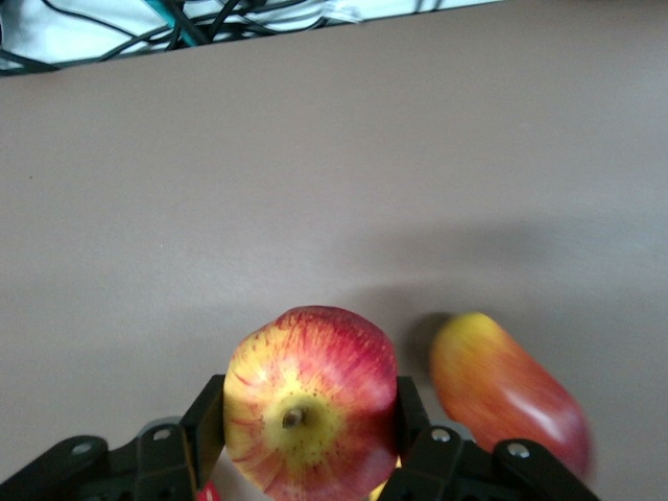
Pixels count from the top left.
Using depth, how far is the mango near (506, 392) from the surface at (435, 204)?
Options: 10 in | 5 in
5 in

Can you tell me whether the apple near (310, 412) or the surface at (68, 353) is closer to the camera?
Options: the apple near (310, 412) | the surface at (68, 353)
the apple near (310, 412)

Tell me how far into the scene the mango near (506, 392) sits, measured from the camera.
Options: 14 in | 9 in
9 in

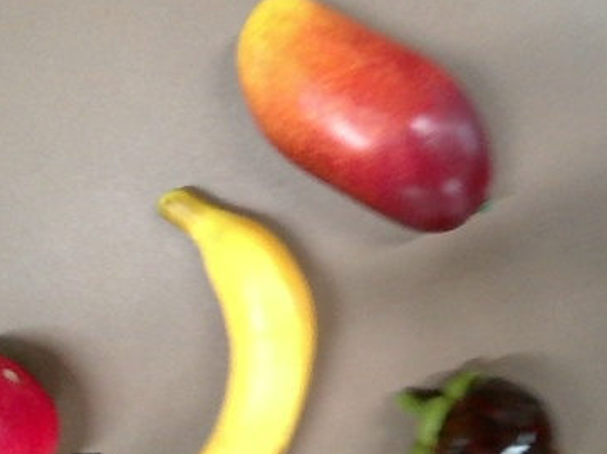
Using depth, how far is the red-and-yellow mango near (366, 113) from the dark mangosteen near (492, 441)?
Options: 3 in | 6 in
6 in

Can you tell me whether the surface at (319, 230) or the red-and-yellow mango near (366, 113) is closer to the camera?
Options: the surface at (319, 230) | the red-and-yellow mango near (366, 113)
the red-and-yellow mango near (366, 113)

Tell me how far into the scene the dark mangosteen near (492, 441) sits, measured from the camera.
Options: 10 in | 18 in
10 in

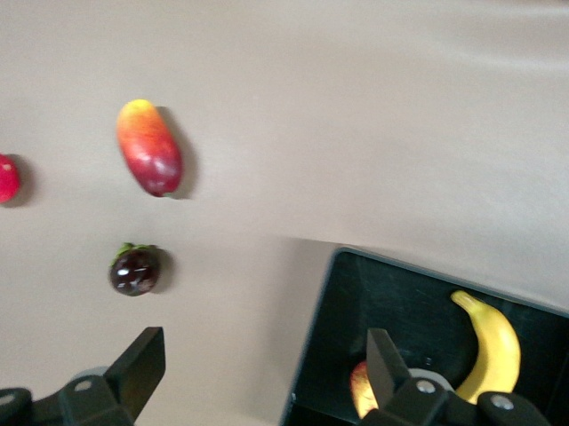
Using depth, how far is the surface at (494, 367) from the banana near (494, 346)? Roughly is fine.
1 in

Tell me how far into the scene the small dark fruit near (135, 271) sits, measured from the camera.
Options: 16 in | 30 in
16 in

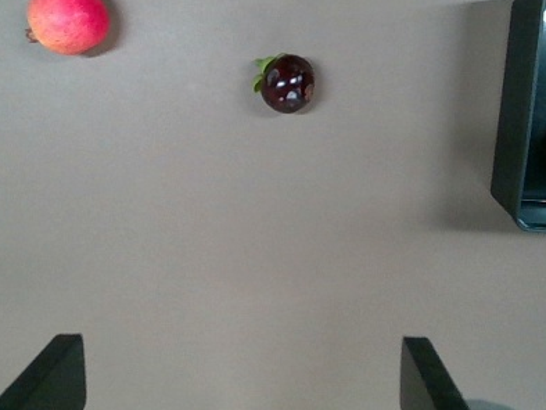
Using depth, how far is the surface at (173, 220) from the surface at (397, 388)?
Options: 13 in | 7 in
13 in

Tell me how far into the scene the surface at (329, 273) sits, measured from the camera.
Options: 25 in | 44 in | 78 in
25 in

